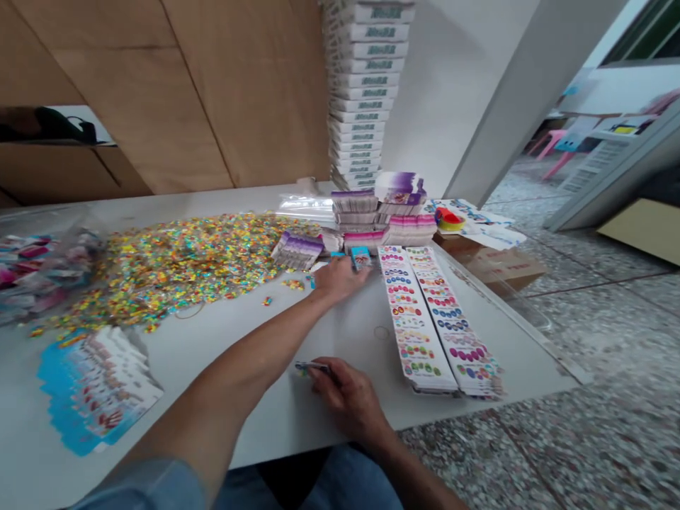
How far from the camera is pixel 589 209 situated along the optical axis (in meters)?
1.807

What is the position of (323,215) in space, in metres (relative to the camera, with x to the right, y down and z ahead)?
(-0.063, -0.187, 0.811)

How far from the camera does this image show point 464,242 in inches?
41.20

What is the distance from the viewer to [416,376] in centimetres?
32.8

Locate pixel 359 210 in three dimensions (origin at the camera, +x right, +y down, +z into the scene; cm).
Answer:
(5.0, -16.1, 62.7)

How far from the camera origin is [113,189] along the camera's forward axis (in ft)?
3.120

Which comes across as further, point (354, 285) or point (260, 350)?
point (354, 285)

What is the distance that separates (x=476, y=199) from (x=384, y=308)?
1.256m

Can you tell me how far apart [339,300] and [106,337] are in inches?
17.71

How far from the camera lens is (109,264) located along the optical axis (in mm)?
541

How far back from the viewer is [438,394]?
13.24 inches

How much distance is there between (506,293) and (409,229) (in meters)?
0.717

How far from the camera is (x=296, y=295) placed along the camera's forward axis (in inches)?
19.84

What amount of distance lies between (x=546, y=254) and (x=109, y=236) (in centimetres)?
254.6

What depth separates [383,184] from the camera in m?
0.573

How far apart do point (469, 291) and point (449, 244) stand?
0.499m

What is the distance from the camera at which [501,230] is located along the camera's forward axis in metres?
1.035

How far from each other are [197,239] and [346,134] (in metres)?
0.591

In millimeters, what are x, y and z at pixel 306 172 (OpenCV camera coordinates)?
(-166, -523, 1077)
